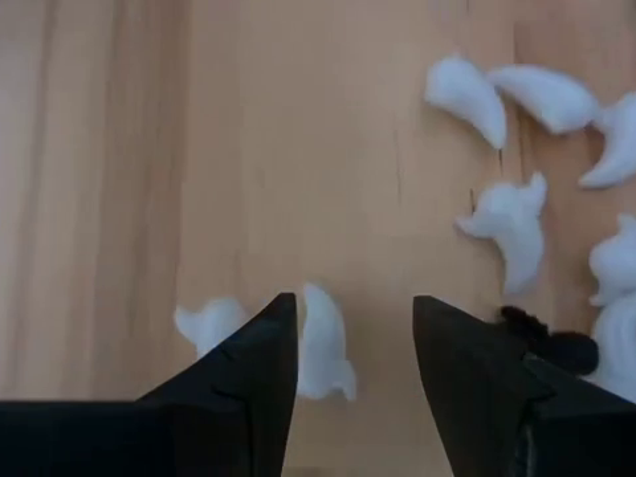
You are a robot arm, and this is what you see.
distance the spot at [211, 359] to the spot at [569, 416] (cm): 5
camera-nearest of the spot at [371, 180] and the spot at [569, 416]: spot at [569, 416]
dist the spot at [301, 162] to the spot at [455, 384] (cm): 8
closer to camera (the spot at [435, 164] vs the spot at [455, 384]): spot at [455, 384]
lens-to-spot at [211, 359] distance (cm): 7
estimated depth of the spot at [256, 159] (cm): 14
